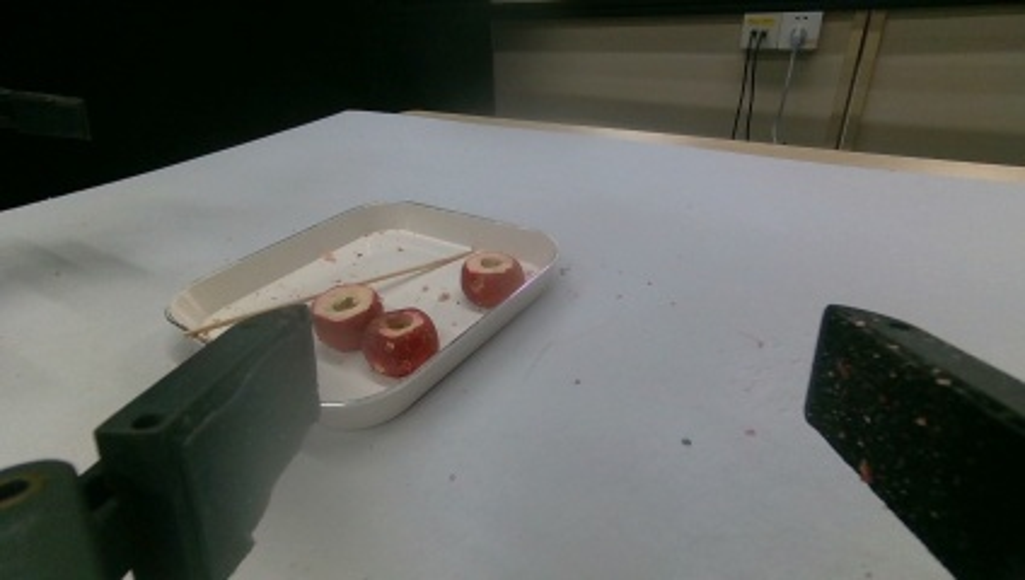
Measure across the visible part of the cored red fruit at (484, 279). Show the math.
True span ≈ 2.8 cm
Opposite edges: (462, 279), (523, 279)
Span in the image = 523 - 462 = 61 px
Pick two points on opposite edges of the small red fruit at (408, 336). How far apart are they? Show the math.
True span ≈ 2.8 cm
Opposite edges: (369, 357), (434, 324)
Span in the image = √((434 - 369)² + (357 - 324)²) = 73 px
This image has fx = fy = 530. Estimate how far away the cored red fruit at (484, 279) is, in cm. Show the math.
Depth = focal length · true span / span in the image = 530 · 2.8 / 61 = 24.3 cm
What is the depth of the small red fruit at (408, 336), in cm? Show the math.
Depth = focal length · true span / span in the image = 530 · 2.8 / 73 = 20.3 cm
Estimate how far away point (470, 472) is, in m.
0.170
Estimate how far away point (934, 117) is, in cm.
116.4
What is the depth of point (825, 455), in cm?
16.1
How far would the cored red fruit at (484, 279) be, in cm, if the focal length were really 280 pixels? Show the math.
Depth = focal length · true span / span in the image = 280 · 2.8 / 61 = 12.9 cm
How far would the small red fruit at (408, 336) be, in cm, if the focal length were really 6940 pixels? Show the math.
Depth = focal length · true span / span in the image = 6940 · 2.8 / 73 = 266.2 cm
